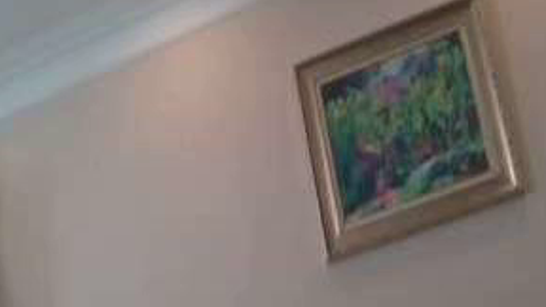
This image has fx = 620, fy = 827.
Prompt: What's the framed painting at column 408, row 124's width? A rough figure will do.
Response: 79 centimeters, roughly.

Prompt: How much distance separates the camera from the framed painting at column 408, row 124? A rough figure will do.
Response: It's 254 centimeters away.

